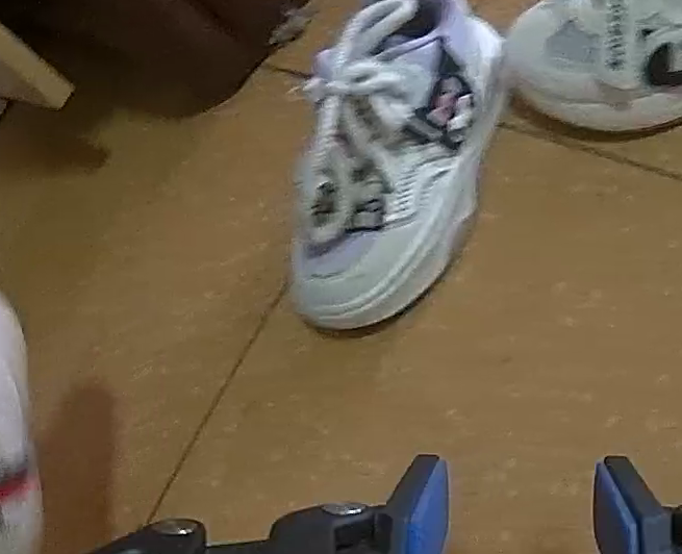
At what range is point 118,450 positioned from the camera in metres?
0.423

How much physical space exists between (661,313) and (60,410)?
367 millimetres

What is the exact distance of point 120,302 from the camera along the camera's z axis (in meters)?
0.479

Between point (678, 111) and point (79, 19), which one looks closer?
point (678, 111)

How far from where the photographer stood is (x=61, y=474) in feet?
1.462

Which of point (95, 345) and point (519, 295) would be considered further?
point (95, 345)

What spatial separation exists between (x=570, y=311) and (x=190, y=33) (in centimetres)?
29.5

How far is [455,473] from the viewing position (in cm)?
30.3

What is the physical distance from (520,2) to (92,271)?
1.064ft

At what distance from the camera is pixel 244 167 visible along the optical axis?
46.6cm

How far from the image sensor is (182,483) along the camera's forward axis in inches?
15.11

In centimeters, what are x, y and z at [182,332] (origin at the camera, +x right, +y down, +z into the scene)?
(-9.0, 3.0, 43.2)

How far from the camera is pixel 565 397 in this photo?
11.43 inches

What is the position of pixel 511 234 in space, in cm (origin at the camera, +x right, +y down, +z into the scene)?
(7.6, -1.9, 33.8)

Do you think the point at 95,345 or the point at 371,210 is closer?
the point at 371,210

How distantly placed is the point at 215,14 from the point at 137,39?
0.052 meters

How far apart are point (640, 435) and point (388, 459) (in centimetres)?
10.9

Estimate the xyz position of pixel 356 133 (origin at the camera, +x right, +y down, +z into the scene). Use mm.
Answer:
(5, -59, 317)

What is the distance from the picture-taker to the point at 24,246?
0.589 meters

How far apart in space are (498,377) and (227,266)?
18.4 centimetres

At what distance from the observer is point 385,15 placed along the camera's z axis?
32.3 centimetres
